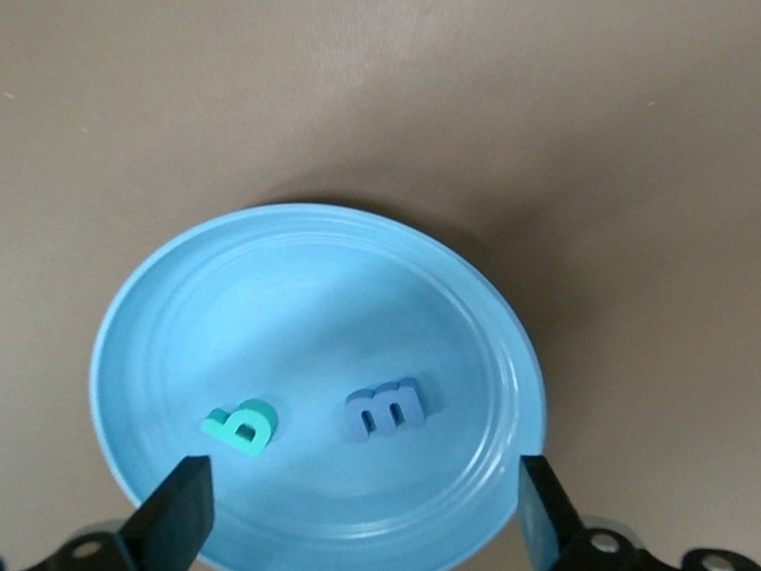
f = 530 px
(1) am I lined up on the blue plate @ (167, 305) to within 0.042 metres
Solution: No.
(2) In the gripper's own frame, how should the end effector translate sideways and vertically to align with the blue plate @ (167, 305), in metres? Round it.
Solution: left 0.09 and up 0.04
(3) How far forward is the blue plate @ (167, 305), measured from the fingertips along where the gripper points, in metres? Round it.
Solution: 0.07
